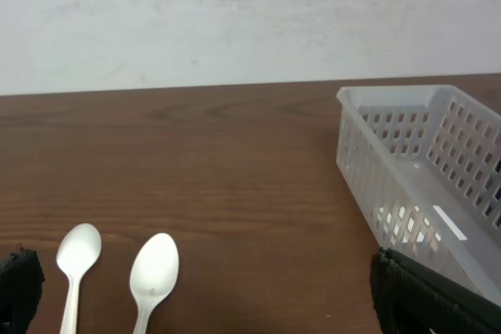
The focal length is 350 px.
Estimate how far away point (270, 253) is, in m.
0.31
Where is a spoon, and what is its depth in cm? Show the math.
Position in the image: (154, 268)
Endpoints: (130, 282), (172, 290)
Apparent size = √((172 - 130)² + (290 - 282)²) = 43 px
Physical size ≈ 3.3 cm
Depth = focal length · physical size / apparent size = 350 · 3.3 / 43 = 26.9 cm
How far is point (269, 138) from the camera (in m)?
0.47
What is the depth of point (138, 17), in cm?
54.9
